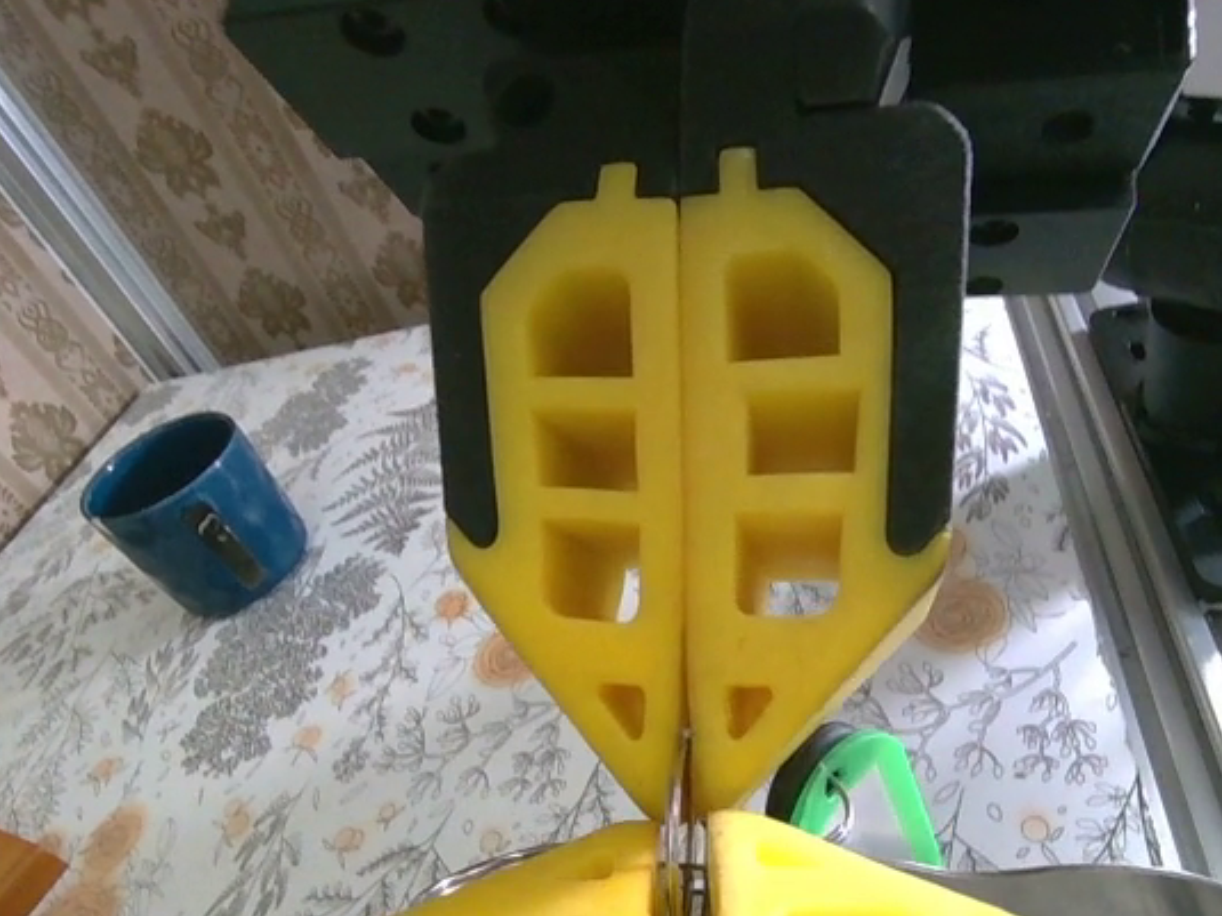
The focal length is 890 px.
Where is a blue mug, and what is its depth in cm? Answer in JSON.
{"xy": [190, 503], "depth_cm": 45.1}
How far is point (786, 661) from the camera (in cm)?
8.8
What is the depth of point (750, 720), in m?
0.092
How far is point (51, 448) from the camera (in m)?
0.709
